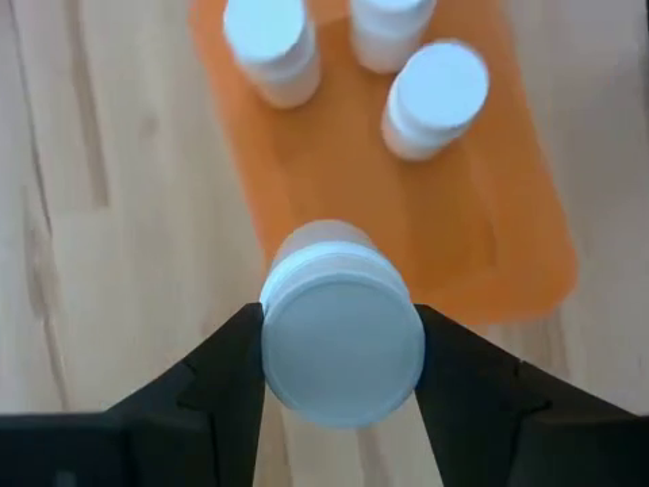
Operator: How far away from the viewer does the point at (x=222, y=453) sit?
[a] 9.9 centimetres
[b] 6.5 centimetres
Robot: b
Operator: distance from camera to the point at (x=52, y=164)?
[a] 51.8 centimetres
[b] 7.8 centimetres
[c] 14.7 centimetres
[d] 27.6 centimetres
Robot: d
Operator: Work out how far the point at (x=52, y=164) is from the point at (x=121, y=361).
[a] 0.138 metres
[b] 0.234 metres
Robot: a
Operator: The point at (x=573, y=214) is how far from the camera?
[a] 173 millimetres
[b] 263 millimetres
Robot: b
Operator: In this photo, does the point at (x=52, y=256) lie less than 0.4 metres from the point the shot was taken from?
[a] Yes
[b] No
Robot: a
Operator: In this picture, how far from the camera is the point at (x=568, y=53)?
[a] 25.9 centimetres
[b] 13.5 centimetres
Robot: a
